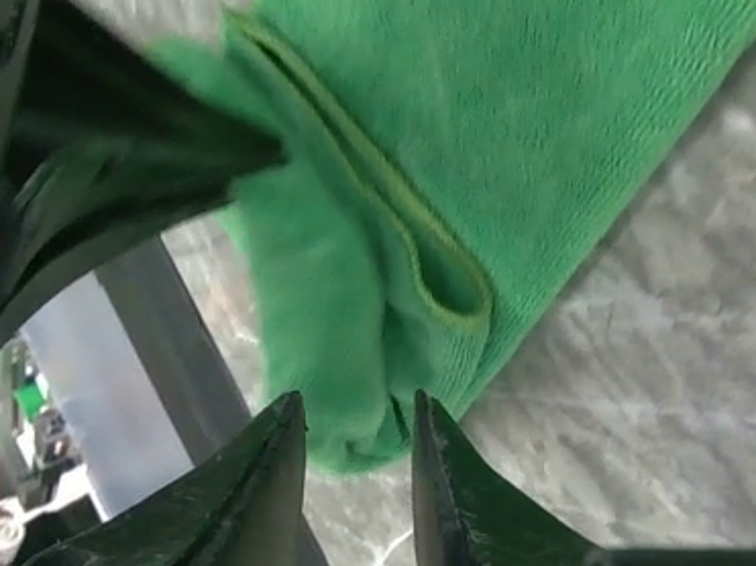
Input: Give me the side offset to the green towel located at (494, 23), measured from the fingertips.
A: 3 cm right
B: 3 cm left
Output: A: 3 cm right
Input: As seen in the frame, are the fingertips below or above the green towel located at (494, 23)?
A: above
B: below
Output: B: below
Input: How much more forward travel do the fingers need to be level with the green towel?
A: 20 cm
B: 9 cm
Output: B: 9 cm
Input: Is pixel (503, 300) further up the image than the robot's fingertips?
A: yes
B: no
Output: A: yes
